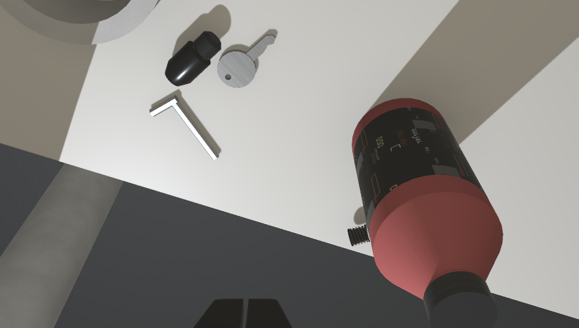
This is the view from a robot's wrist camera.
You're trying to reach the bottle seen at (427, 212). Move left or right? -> Right
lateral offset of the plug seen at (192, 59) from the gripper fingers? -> Left 0.048 meters
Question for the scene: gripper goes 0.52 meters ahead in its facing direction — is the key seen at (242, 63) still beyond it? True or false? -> False
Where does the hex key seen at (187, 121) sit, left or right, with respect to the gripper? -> Left
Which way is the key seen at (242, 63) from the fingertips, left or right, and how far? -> Left 0.020 meters
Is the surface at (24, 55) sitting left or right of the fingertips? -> Left
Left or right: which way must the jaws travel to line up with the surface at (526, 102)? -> Right
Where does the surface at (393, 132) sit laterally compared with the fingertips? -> Right 0.073 meters
